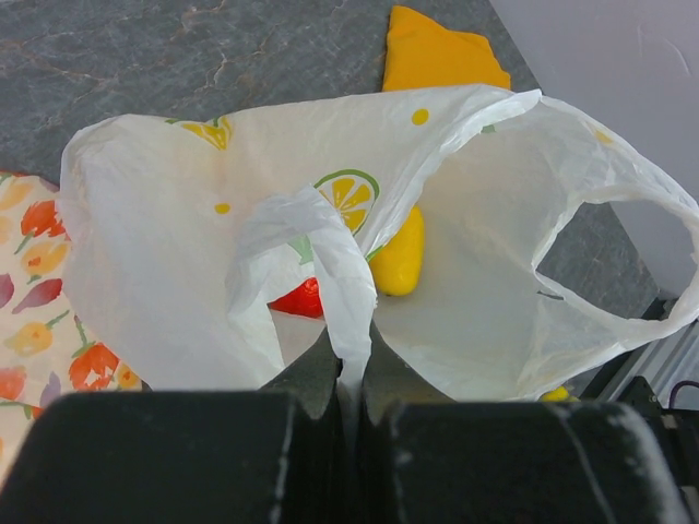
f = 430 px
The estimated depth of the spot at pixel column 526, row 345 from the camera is 30.5 centimetres.
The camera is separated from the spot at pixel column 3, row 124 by 36.6 centimetres.
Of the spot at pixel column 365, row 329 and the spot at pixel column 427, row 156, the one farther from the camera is the spot at pixel column 427, row 156.
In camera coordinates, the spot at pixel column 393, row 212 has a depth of 24.6 centimetres.
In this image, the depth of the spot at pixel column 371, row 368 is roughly 9.3 centimetres.
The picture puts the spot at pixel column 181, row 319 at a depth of 26.9 centimetres.
